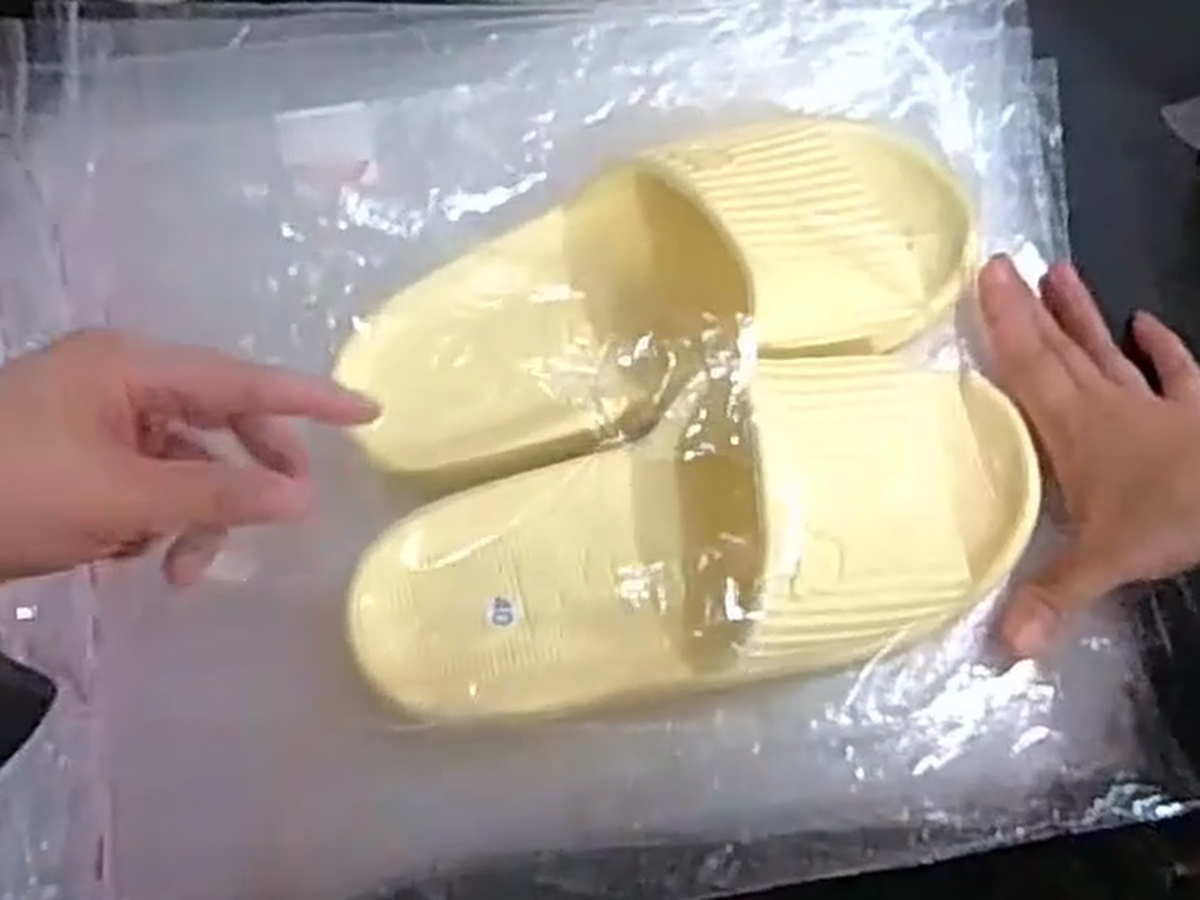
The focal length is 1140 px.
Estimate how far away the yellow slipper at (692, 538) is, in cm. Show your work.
Opposite edges: (346, 596), (1042, 480)
True span across the line of sight ≈ 24.7 cm
Span in pixels = sqrt((1042 - 346)^2 + (596 - 480)^2) = 706 px
Depth = focal length * true span / span in pixels = 1140 * 24.7 / 706 = 39.9 cm
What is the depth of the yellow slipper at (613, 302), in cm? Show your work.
Opposite edges: (345, 383), (957, 180)
True span across the line of sight ≈ 24.6 cm
Span in pixels = sqrt((957 - 345)^2 + (383 - 180)^2) = 645 px
Depth = focal length * true span / span in pixels = 1140 * 24.6 / 645 = 43.5 cm
